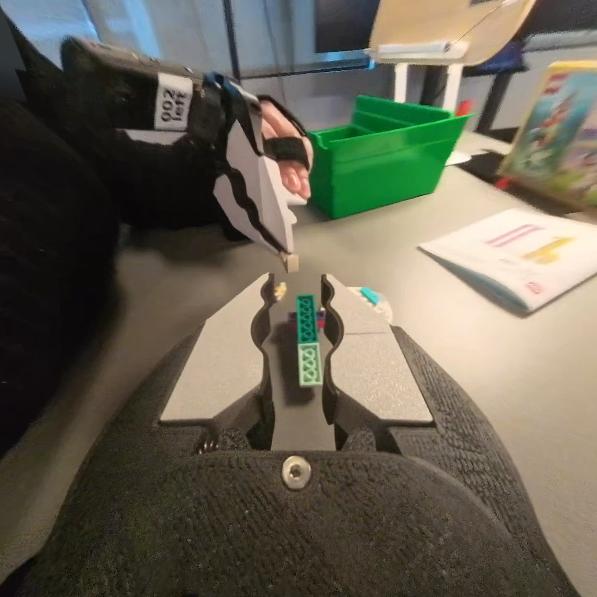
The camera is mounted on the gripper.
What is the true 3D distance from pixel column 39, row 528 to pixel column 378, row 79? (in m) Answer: 3.279 meters
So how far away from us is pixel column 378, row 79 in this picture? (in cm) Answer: 238.2 centimeters
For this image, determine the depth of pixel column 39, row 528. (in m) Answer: 0.138 meters
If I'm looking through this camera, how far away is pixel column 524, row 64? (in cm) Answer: 117.6 centimeters
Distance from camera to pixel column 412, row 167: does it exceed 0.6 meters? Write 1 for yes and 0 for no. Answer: 0
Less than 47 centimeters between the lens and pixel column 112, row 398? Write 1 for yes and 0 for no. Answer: 1
